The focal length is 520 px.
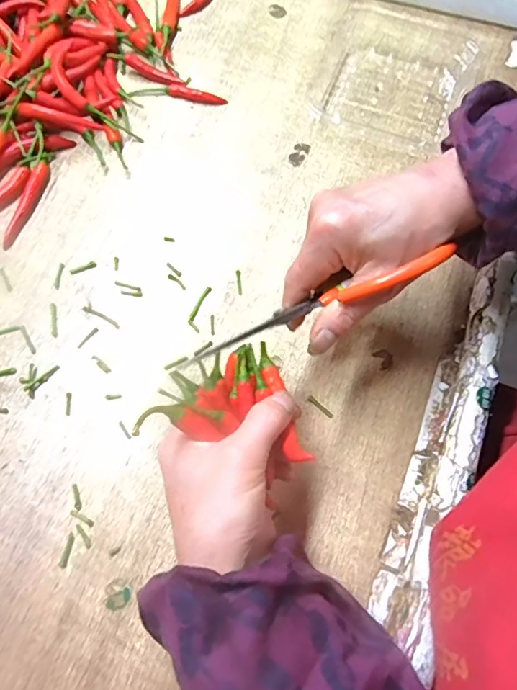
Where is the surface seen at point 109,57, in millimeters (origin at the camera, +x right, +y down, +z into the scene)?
(-138, -267, 481)

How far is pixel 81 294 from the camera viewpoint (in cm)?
40.4

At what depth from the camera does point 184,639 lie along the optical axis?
24.1 cm

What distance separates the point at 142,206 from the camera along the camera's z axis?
1.420ft

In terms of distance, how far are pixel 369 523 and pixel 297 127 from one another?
1.110 ft

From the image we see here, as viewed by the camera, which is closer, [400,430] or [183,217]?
[400,430]

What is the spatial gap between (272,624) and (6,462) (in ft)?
0.72

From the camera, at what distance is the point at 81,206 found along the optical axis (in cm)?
43.4

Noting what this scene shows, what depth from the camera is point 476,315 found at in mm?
383

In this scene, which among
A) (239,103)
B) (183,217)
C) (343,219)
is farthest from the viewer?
(239,103)

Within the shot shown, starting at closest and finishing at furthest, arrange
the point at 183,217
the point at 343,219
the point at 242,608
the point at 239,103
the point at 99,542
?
1. the point at 242,608
2. the point at 343,219
3. the point at 99,542
4. the point at 183,217
5. the point at 239,103

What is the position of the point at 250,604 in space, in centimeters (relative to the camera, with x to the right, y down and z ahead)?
(-0.4, 12.1, 24.2)

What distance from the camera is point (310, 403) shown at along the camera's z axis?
37.7 centimetres

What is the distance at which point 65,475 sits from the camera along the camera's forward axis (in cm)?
35.6

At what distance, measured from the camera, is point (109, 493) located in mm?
354

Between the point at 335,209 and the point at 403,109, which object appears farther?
the point at 403,109

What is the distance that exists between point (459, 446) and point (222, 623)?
0.19m

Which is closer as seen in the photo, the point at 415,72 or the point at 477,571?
the point at 477,571

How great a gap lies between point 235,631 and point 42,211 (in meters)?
0.35

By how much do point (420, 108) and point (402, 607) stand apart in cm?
41.5

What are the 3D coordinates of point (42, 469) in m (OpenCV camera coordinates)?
(-0.149, 0.085, 0.357)

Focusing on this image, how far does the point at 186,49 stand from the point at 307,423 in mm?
381

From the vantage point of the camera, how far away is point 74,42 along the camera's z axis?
0.46 metres
